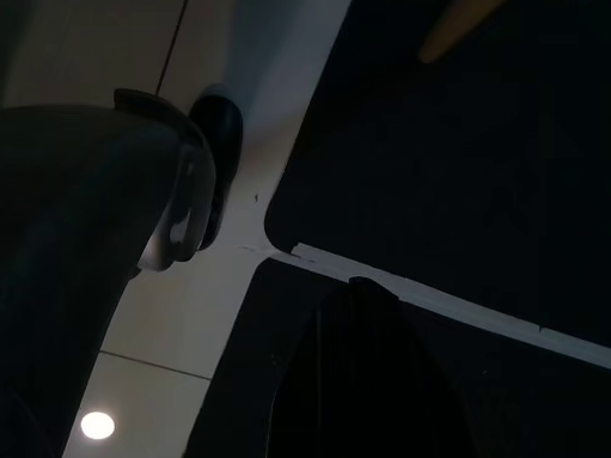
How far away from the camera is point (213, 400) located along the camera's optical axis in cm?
71.7

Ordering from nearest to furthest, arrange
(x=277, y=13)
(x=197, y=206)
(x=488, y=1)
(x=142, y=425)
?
(x=197, y=206) < (x=488, y=1) < (x=277, y=13) < (x=142, y=425)

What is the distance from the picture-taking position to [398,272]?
68.5 centimetres

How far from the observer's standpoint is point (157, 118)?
0.251m

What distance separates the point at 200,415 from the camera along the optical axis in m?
0.722

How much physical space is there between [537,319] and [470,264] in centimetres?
16.0

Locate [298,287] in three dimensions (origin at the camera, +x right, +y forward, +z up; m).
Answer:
(-0.011, 0.673, -0.080)

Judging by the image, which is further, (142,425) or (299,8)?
(142,425)

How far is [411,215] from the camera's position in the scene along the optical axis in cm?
65.9

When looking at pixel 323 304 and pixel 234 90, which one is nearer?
pixel 323 304

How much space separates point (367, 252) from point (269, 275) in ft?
0.454

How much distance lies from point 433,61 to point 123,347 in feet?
1.831

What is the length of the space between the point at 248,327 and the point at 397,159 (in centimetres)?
30.9

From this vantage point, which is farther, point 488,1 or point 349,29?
point 349,29

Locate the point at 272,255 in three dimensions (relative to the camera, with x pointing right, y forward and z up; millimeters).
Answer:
(-46, 652, -34)

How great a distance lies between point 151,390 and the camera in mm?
700

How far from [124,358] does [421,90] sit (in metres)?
0.540

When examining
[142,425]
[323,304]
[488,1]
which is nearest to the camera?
[323,304]

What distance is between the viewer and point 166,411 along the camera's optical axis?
71.3cm

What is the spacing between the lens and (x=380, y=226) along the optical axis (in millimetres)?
658

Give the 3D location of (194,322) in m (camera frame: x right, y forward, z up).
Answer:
(-0.154, 0.672, -0.128)

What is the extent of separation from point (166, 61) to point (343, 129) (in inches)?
9.01

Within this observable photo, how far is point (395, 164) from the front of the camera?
0.631 metres
